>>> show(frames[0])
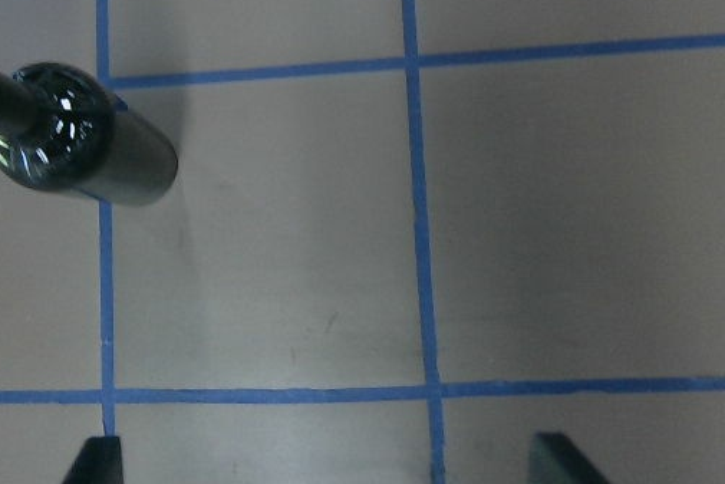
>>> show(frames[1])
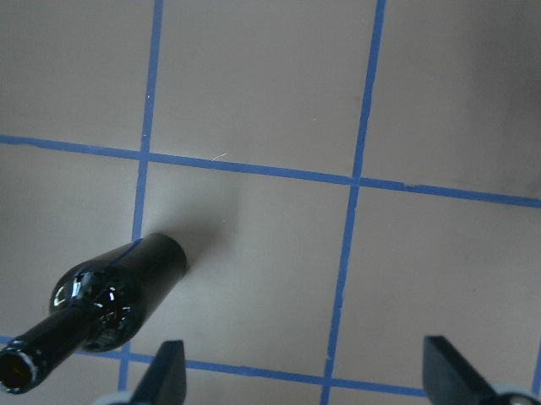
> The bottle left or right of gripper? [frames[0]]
left
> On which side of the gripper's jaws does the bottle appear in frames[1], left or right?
left
